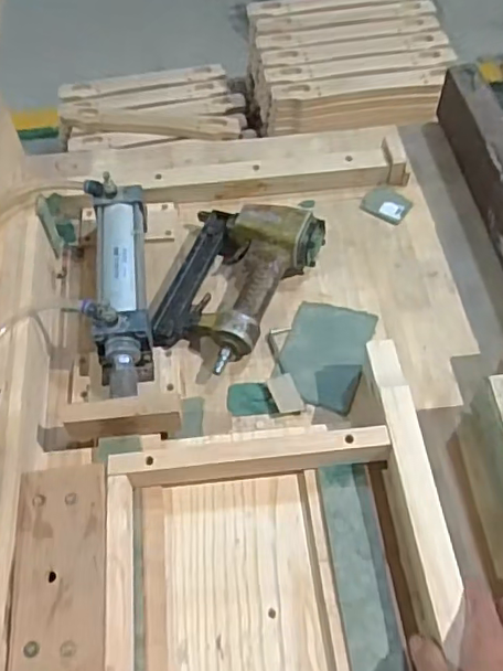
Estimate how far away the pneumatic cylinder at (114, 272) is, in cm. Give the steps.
Edges: (106, 174), (117, 398)
Real span: about 25.6 cm
Apparent span = sqrt((117 - 106)^2 + (398 - 174)^2) = 224 px
Focal length: about 630 px
Distance from the camera = focal length * real span / apparent span = 630 * 25.6 / 224 = 72.0 cm
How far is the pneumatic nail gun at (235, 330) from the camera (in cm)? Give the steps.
Edges: (298, 206), (213, 372)
Real span: about 21.9 cm
Apparent span = sqrt((298 - 213)^2 + (372 - 206)^2) = 186 px
Distance from the camera = focal length * real span / apparent span = 630 * 21.9 / 186 = 74.2 cm
